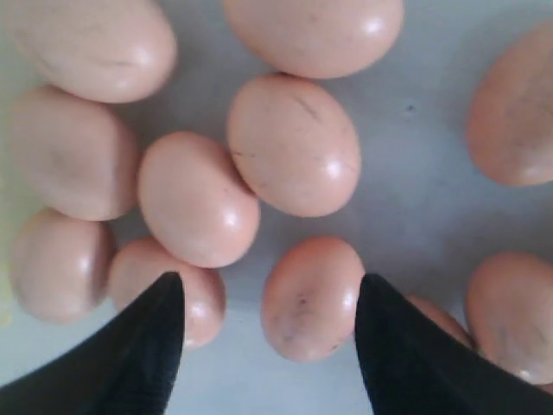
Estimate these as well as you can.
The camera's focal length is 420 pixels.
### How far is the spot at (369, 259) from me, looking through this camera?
Approximately 0.203 metres

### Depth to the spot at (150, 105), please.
Approximately 0.187 metres

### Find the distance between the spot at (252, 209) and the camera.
Approximately 0.164 metres

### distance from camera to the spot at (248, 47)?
Approximately 0.137 metres

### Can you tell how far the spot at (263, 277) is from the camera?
Approximately 0.213 metres

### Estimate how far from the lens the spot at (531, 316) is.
Approximately 0.157 metres

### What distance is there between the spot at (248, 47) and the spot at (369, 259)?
Approximately 0.116 metres

